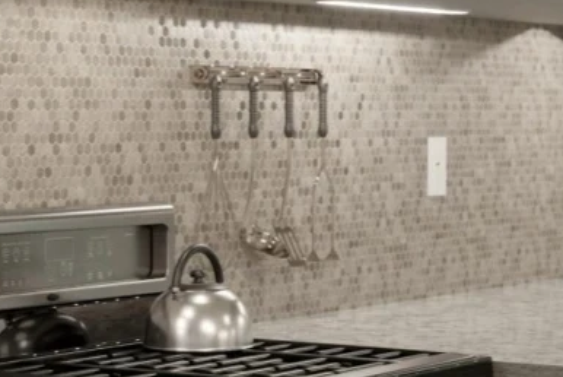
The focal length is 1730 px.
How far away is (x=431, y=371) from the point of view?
2.73 metres

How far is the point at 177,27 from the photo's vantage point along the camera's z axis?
321cm

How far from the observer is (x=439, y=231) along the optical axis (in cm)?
402

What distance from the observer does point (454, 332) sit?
3.28 meters

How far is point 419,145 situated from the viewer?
3.93 metres

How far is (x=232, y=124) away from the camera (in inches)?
133

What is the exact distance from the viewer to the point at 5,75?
111 inches

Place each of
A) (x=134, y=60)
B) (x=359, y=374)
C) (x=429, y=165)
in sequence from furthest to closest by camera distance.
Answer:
(x=429, y=165)
(x=134, y=60)
(x=359, y=374)

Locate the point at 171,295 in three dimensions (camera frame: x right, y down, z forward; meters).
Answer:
(-0.18, 0.18, 2.85)

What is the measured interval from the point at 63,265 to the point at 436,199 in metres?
1.37

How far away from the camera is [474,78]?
415cm

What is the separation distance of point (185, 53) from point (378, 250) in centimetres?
79

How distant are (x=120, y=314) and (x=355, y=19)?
1032 mm

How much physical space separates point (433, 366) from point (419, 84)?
4.22 feet

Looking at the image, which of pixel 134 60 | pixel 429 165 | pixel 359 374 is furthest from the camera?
pixel 429 165

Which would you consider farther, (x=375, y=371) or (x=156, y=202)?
(x=156, y=202)

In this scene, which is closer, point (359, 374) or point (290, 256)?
point (359, 374)

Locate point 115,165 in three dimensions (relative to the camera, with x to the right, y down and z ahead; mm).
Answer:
(-296, -41, 3078)

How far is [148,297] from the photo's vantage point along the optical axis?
302 cm

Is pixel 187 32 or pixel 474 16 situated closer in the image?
pixel 187 32

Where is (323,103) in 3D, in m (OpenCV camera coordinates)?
(0.08, -0.17, 3.50)

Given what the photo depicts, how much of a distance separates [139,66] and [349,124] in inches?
27.6

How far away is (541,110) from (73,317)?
1943 millimetres
